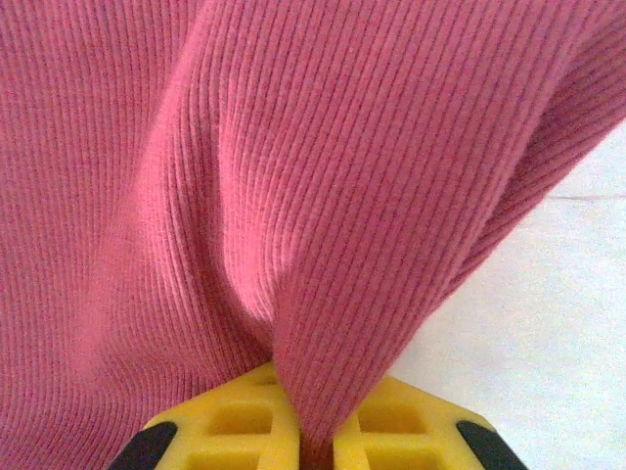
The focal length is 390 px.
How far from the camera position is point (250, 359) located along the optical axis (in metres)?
0.089

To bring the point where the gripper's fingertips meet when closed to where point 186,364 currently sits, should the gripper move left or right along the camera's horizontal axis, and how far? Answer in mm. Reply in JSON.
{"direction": "left", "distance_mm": 31}

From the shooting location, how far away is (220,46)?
69mm

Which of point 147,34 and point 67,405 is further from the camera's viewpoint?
point 67,405

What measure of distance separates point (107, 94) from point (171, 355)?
64mm

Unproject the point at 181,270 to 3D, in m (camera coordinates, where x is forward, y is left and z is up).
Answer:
(0.084, 0.028, -0.007)

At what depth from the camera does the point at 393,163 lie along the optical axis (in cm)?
6.2

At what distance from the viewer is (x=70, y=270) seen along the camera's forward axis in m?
0.101

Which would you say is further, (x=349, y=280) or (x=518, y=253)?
(x=518, y=253)

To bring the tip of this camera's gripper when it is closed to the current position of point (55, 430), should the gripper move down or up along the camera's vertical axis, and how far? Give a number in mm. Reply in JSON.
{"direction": "down", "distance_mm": 20}

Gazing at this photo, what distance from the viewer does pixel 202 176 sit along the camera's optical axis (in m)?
0.078

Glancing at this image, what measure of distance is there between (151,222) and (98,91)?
3.4 centimetres

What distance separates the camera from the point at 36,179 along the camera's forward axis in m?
0.095

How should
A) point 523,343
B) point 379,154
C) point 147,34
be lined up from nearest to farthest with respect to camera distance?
point 379,154, point 147,34, point 523,343

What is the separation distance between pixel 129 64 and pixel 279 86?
0.042 metres

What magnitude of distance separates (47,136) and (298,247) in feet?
0.236

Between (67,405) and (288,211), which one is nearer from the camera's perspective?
(288,211)

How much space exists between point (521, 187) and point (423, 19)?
0.032 meters

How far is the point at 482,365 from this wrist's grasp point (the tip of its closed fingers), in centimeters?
4.8

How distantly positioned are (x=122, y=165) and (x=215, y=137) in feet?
0.104

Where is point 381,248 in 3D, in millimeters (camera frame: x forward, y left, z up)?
(62, -12, -2)

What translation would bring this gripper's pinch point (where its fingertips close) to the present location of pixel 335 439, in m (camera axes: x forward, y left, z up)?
(-0.030, -0.003, 0.002)

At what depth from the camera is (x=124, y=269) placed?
0.304 ft

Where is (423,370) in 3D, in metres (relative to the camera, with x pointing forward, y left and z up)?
(0.106, -0.032, -0.037)

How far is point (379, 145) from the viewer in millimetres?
63

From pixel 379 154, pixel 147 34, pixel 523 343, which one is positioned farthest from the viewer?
pixel 523 343

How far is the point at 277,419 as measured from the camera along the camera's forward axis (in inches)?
2.54
